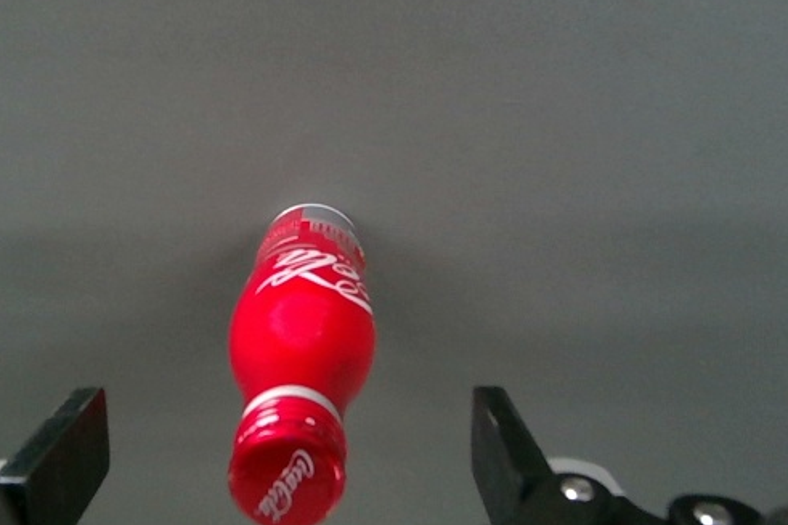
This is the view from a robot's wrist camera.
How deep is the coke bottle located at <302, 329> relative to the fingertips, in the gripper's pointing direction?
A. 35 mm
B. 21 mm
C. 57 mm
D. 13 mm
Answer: A
